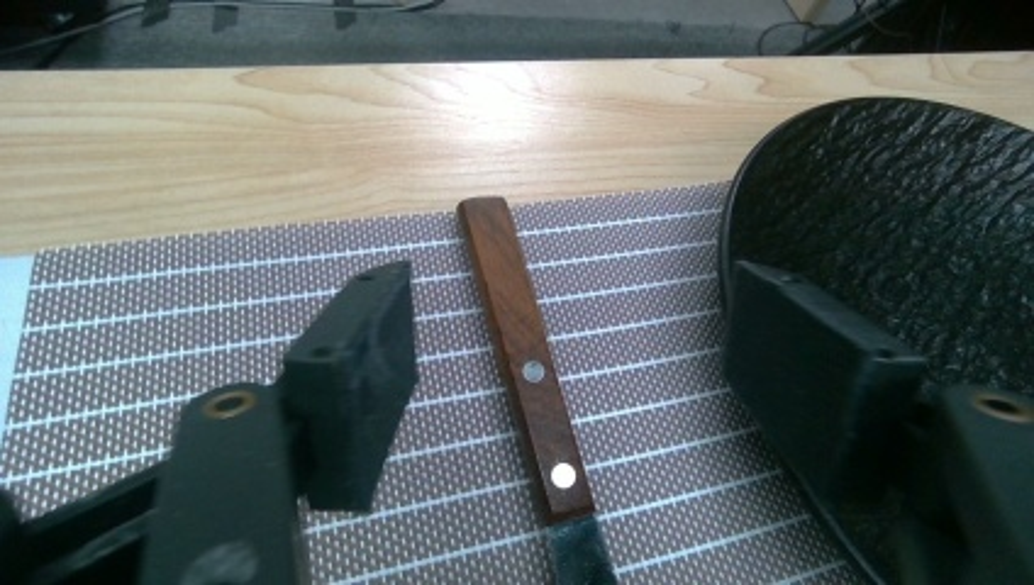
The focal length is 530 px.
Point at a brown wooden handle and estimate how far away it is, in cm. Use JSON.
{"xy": [523, 357], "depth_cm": 14.3}
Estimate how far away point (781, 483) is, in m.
0.148
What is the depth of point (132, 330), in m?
0.140
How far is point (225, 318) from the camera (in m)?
0.146
